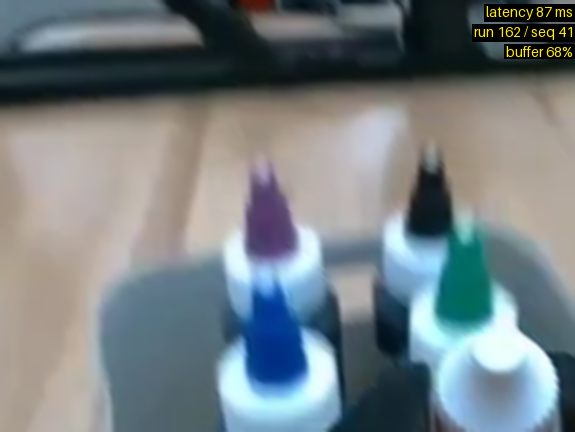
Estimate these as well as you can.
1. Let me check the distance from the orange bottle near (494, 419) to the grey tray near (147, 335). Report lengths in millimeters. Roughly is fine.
In the real scene, the orange bottle near (494, 419) and the grey tray near (147, 335) are separated by 164mm, point to point.
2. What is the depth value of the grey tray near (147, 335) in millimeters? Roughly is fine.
Looking through the camera, the grey tray near (147, 335) is about 228mm away.
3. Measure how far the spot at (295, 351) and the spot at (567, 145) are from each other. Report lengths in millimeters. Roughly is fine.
The vector from the spot at (295, 351) to the spot at (567, 145) has a length of 343mm.
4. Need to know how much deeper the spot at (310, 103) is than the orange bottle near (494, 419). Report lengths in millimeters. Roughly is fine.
Taking the orange bottle near (494, 419) as the reference, the spot at (310, 103) is farther away by 451mm.
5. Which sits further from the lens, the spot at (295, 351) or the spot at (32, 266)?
As for the spot at (32, 266) and the spot at (295, 351), the farther away is the spot at (32, 266).
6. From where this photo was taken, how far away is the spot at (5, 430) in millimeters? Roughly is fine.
The depth of the spot at (5, 430) is 293mm.
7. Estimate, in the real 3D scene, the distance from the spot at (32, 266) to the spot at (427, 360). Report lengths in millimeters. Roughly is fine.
Measured point to point, the spot at (32, 266) and the spot at (427, 360) are 266mm apart.
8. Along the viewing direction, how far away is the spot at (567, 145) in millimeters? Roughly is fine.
The spot at (567, 145) sits 443mm from the camera.
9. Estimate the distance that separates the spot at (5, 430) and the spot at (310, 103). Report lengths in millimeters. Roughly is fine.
The Euclidean distance from the spot at (5, 430) to the spot at (310, 103) measures 314mm.
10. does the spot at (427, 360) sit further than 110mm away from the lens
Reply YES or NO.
YES.
